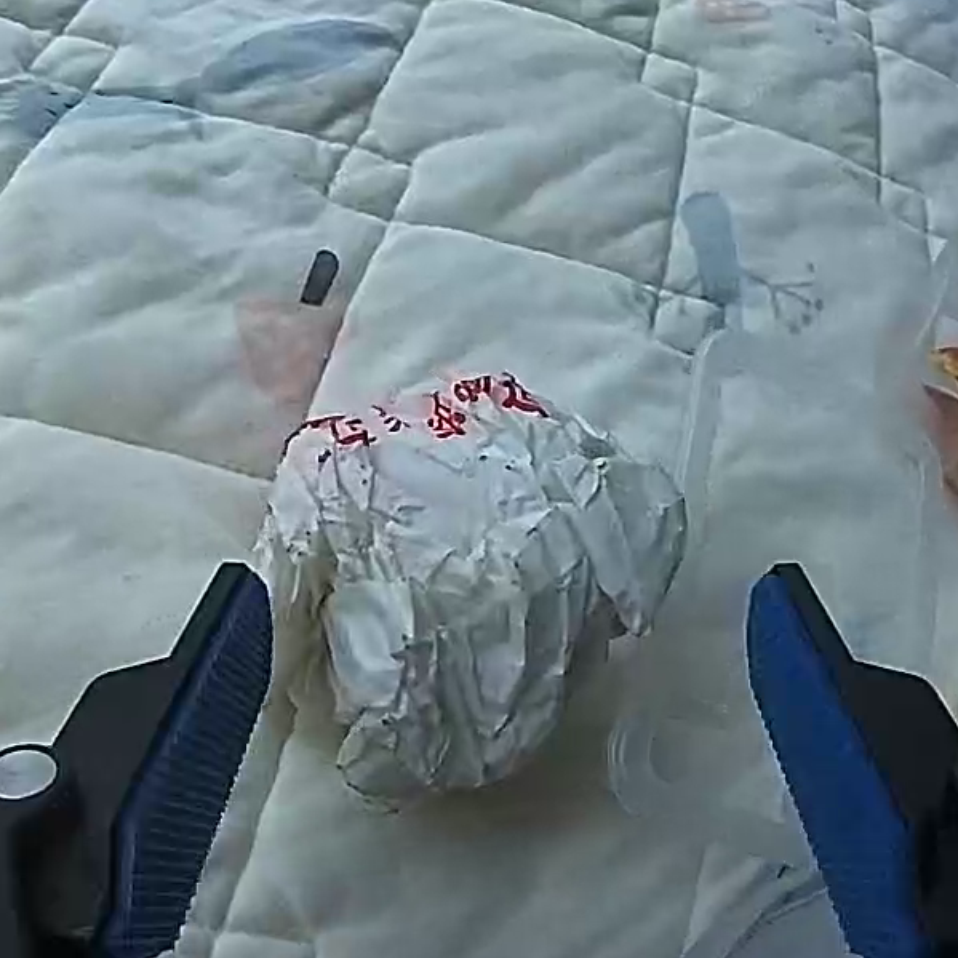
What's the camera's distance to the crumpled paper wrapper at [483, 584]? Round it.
About 5 in from the camera.
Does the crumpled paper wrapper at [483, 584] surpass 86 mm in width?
No.
